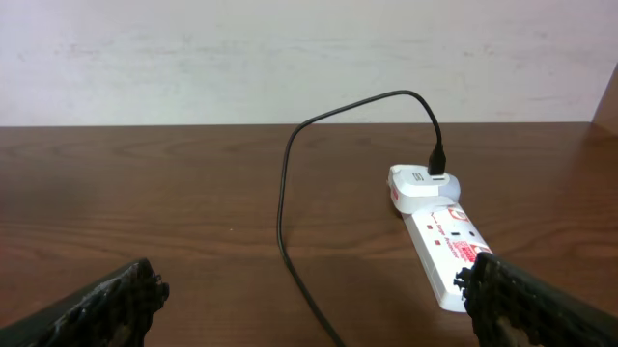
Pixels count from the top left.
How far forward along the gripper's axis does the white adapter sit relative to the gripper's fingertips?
172 millimetres
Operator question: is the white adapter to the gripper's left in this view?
no
